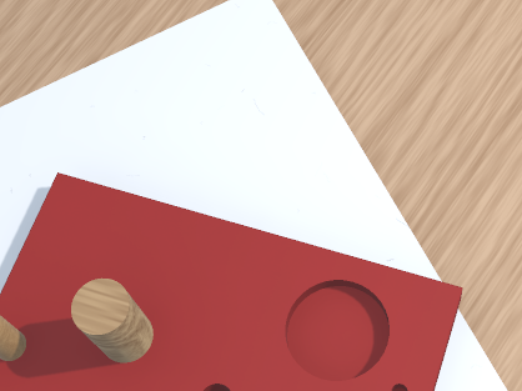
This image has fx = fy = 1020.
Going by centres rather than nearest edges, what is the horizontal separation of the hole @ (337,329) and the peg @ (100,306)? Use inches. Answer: ~3.1 inches
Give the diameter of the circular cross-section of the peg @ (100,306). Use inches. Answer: ~0.8 inches
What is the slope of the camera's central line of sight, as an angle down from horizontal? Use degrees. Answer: ~65°
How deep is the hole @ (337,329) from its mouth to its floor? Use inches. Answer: ~0.3 inches
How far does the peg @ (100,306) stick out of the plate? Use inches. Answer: ~1.4 inches
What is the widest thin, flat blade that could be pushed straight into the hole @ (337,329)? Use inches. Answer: ~1.5 inches
